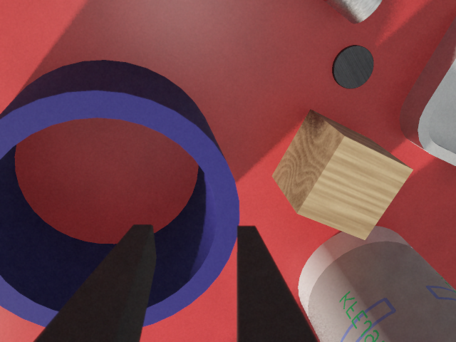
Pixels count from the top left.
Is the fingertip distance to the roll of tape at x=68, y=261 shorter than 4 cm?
no
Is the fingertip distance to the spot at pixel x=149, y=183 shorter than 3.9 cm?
no
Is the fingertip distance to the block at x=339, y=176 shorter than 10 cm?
yes
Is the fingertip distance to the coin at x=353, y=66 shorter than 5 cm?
no
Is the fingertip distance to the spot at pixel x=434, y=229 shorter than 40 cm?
yes
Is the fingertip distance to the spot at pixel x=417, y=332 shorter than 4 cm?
no
